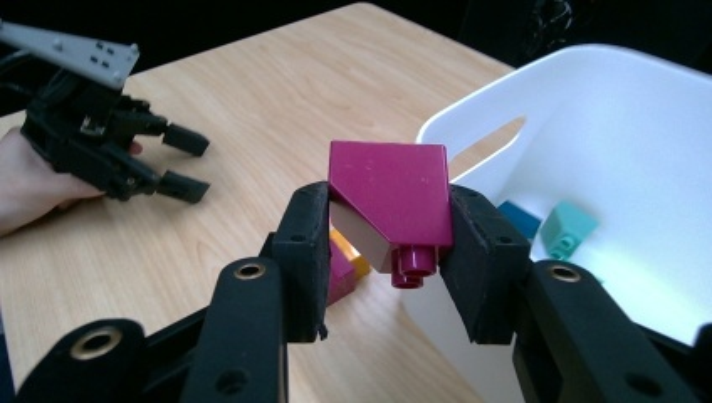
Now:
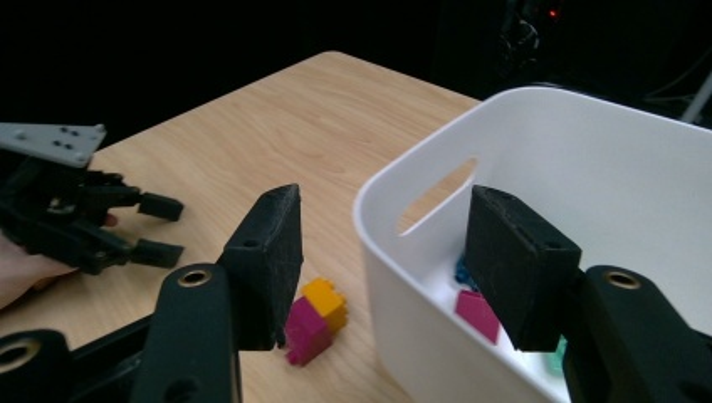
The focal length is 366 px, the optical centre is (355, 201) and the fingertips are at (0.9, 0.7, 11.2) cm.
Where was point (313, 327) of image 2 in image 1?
[340, 270]
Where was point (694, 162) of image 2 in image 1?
out of view
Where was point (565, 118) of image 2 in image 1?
[625, 81]
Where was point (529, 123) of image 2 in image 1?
[586, 82]
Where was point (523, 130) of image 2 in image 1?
[576, 91]
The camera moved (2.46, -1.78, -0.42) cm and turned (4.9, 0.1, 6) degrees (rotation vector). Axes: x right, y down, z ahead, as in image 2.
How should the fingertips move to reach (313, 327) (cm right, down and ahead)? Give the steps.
Same point in image 1: (340, 270)
Lens distortion: small
With the camera's turn undone = (340, 270) rotated by (-4.9, -0.1, -6) degrees = (348, 304)
Shift in x = 348 - 313 = 35 px
Pixels from centre = 348 - 355 = -7 px
Depth = (focal length * move right - pixels from centre * move ahead) / shift = (366 * 2.46 - (-7) * (-0.42)) / 35 = (900.36 - 2.94) / 35 = 897.42 / 35 = 25.6 cm
Right of the camera = (x - centre x) * depth / focal length = (313 - 355) * 25.6 / 366 = -2.9 cm
Down from the camera = (y - centre y) * depth / focal length = (327 - 201) * 25.6 / 366 = 8.8 cm
Offset = (right, down, depth) - fingertips = (-2.9, 8.8, 25.6) - (0.9, 0.7, 11.2) = (-3.8, 8.1, 14.4) cm
Would closing now pinch that exact spot? no
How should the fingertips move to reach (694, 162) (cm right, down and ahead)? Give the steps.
Same point in image 1: out of view, so can't triangulate
Depth ~ 20.1 cm
Right of the camera ~ 18.8 cm
Down from the camera ~ -2.2 cm
Offset = (right, down, depth) - fingertips = (18.8, -2.2, 20.1) - (0.9, 0.7, 11.2) = (17.9, -2.9, 8.9) cm
Would closing now pinch that exact spot? no
